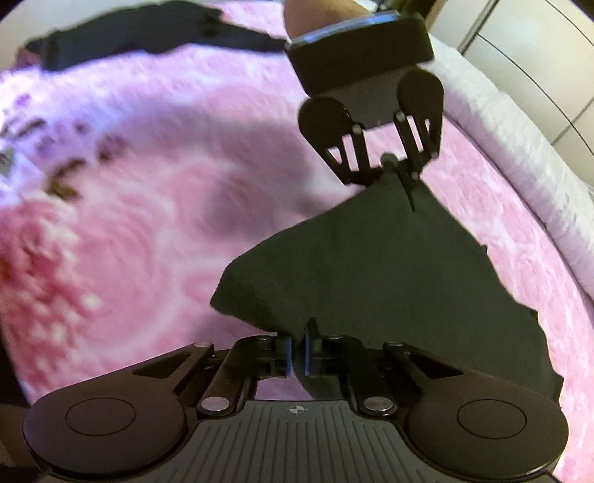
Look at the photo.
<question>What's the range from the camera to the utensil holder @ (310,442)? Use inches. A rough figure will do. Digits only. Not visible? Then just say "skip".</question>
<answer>skip</answer>
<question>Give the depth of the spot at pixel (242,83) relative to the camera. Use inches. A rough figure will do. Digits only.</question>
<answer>13</answer>
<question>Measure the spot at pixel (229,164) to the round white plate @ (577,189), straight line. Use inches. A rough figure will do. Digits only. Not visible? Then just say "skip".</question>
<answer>skip</answer>
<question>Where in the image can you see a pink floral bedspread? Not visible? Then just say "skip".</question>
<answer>(140,207)</answer>
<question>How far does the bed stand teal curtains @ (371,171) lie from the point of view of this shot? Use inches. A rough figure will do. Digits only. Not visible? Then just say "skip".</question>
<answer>skip</answer>
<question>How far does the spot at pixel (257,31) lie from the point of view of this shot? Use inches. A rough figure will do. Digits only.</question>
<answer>17</answer>
